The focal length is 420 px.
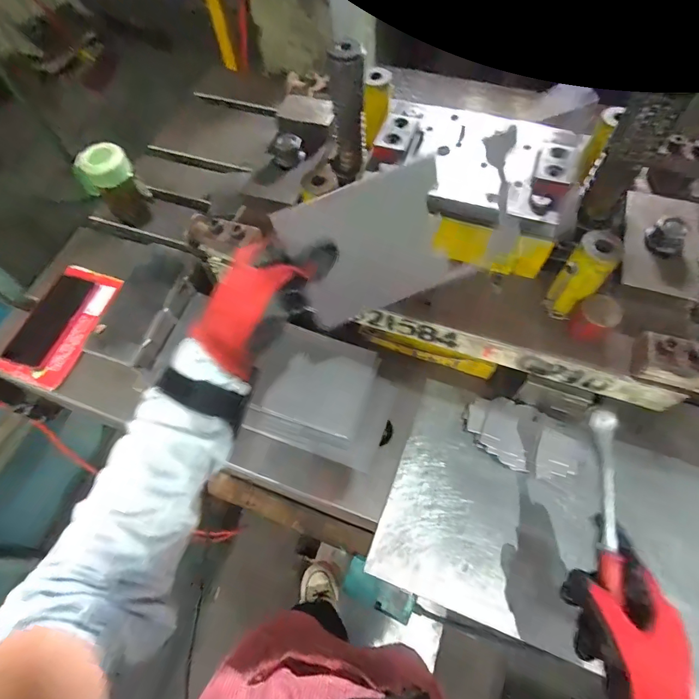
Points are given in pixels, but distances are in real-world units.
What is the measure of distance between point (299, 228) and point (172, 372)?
0.480 feet

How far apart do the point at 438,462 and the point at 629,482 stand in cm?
24.9

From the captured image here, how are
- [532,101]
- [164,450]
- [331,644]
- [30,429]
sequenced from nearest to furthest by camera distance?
[164,450]
[331,644]
[30,429]
[532,101]

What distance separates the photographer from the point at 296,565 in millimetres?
1216

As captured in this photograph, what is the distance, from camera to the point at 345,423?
21.50 inches

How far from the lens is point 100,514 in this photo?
0.297 m

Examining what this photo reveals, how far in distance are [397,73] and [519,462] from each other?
1339 millimetres

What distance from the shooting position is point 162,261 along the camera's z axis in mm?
534

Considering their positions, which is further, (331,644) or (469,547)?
(331,644)

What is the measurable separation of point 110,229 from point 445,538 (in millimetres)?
736

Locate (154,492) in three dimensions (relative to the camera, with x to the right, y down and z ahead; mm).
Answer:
(-139, 102, 298)

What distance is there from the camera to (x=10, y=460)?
41.73 inches

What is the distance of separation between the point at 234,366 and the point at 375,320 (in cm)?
24.0

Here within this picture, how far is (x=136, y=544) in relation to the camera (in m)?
0.291

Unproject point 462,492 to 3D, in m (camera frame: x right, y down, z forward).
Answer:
(0.142, 0.179, 0.525)

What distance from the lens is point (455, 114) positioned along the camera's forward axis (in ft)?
1.779

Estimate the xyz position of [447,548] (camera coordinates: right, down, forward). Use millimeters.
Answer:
(117, 238, 501)

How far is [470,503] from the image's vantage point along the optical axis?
1.700ft

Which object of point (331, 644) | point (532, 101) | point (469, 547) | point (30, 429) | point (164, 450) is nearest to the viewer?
point (164, 450)

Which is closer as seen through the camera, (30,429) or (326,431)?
(326,431)

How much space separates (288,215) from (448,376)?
1.182 ft

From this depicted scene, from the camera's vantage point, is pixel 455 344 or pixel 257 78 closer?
pixel 455 344

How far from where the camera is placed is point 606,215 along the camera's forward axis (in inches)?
18.78
